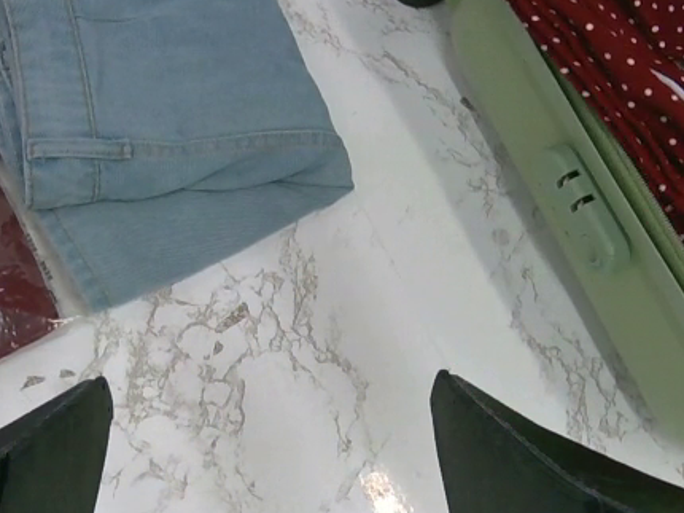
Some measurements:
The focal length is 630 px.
Estimate how far from the lens the red polka-dot cloth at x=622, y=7 is. Tell me briefly.
0.332 m.
what sideways move puts the gripper in line with the red polka-dot cloth? Tell me briefly.
About 0.189 m right, I think.
